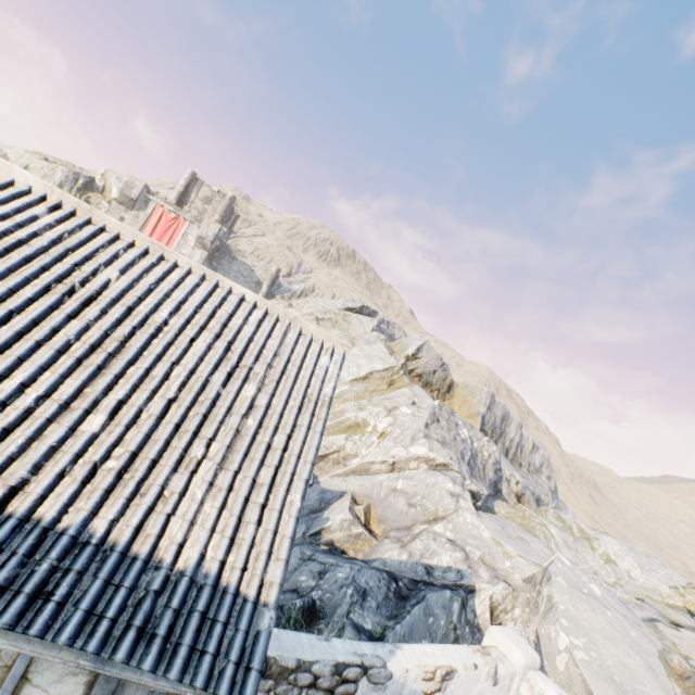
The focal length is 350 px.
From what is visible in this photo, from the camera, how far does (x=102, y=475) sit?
3004mm

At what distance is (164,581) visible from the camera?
9.00ft

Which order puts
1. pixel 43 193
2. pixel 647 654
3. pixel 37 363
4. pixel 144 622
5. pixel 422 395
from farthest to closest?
1. pixel 422 395
2. pixel 647 654
3. pixel 43 193
4. pixel 37 363
5. pixel 144 622

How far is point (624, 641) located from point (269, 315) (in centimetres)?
1045

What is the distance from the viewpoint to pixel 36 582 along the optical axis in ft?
7.86

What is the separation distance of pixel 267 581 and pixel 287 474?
3.19 feet

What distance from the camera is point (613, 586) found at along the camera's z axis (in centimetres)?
1231

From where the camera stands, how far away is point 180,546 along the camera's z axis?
2.93 meters

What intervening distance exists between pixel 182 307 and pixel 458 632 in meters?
9.84

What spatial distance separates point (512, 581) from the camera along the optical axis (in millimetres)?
9633

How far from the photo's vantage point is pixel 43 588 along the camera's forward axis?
2.43 m

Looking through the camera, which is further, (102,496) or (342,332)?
(342,332)

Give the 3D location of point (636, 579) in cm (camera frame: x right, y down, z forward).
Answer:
(1104, 885, 1326)

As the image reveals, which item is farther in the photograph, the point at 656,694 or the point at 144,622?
the point at 656,694

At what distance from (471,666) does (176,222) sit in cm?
3766

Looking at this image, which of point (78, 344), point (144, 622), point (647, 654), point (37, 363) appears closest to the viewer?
point (144, 622)

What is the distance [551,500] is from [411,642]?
2363cm

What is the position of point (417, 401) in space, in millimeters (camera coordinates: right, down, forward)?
(4699, 3606, 23312)

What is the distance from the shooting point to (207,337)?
4.23m

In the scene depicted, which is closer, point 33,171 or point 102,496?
point 102,496

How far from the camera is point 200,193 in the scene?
39000 mm

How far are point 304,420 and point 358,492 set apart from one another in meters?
11.0

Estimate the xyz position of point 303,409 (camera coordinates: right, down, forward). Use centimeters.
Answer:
(-55, 78, 436)
